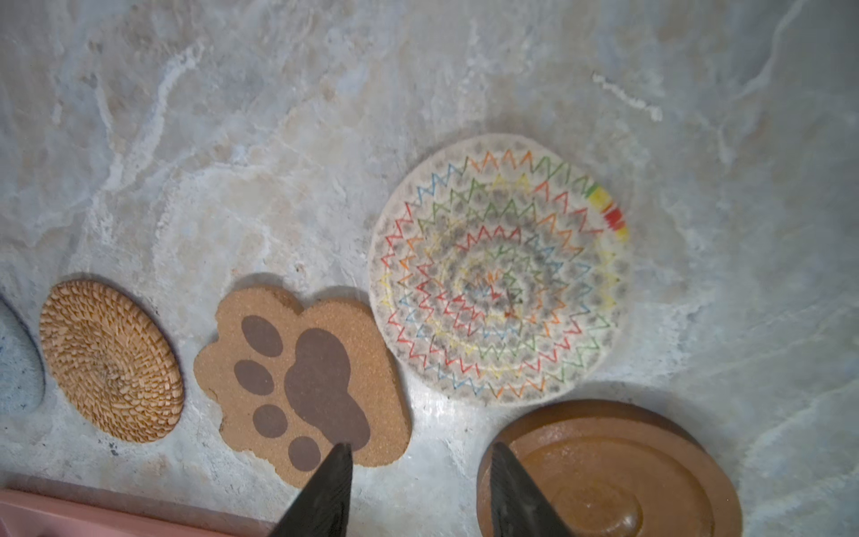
Prompt: If the gripper's fingertips are the origin and the axes are the camera's (x right, y down, z forward), what are the brown wooden disc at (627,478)'s coordinates in meters?
Response: (0.096, 0.031, 0.041)

Prompt: Determine the 3D coordinates of the cream woven round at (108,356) in the camera frame, defined as x right, y down, z forward, and express them in meters.
Response: (-0.198, 0.043, 0.194)

